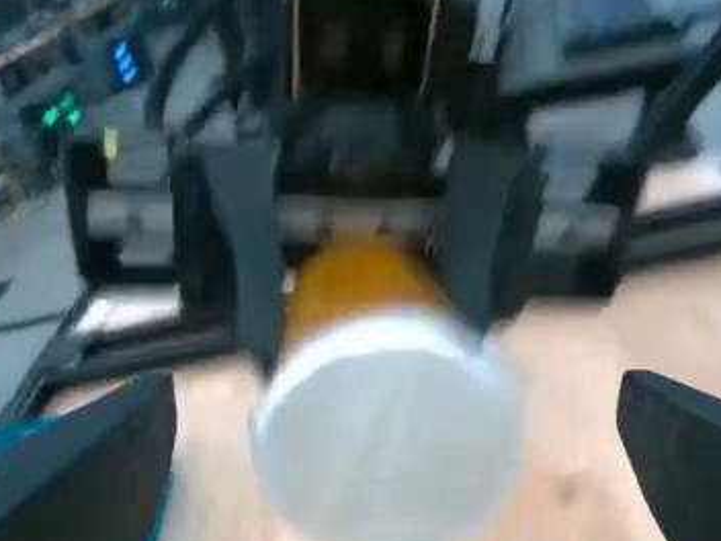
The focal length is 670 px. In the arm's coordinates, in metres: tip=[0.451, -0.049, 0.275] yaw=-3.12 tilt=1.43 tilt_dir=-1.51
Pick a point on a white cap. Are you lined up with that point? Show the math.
White cap: pixel (388, 425)
Spot straight below the gripper: (402, 404)
Offset right in the picture ~ -0.003 m
Offset up in the picture ~ -0.003 m
Picture right, in the arm's axes = (cos(yaw), sin(yaw)) = (cos(-3.12), sin(-3.12)) = (-1.000, -0.022)
Picture up, in the arm's axes = (-sin(yaw), cos(yaw)) = (0.022, -1.000)
Move = offset right * picture right + offset up * picture up = -0.003 * (-1.000, -0.022) + (-0.003) * (0.022, -1.000) = (0.003, 0.003) m
New position = tip + move = (0.451, -0.049) + (0.003, 0.003) = (0.454, -0.046) m
Length of the move = sqrt(0.003**2 + 0.003**2) = 0.004 m
Lined up (within 0.02 m)? 0.004 < 0.02, so yes
